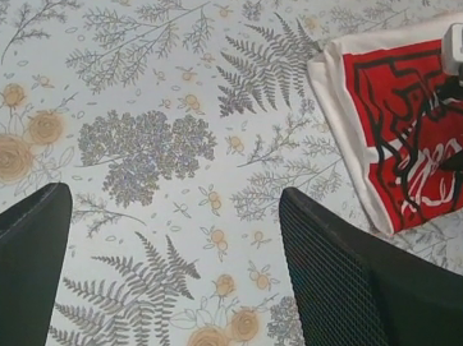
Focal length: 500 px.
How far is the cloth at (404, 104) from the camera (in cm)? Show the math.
Actual span ≈ 22.5 cm
Opposite edges: (390, 31), (428, 220)
Span in pixels = √((428 − 390)² + (220 − 31)²) = 193 px
Depth = focal length × actual span / span in pixels = 500 × 22.5 / 193 = 58.3 cm
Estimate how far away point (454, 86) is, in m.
0.56
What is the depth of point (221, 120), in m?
0.49
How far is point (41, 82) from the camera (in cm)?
44.1
